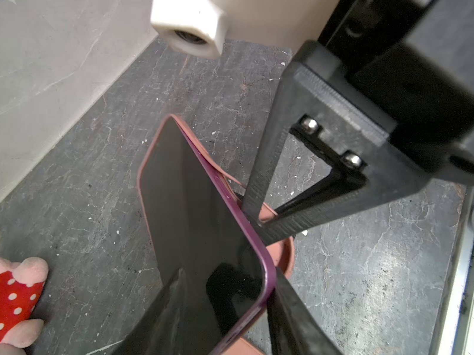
1. what in-plane offset gets the end effector aligned with the pink phone case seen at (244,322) in the wrist cam view
Report lengths in mm.
8 to the right, then 2 down
2. I need the approach-axis distance from the fingertips to the pink-rimmed phone. Report lengths in mm. Leave out the unit.
18
3. What is the lateral distance, with direction, from the gripper tips to the pink-rimmed phone? Report lengths in mm.
11 to the left
4. The pink-rimmed phone: how far above or below the gripper axis, as the wrist camera sees it? Report lengths in mm.
7 up
5. Range to the pink phone case? Report lengths in mm. Leave out the unit.
83
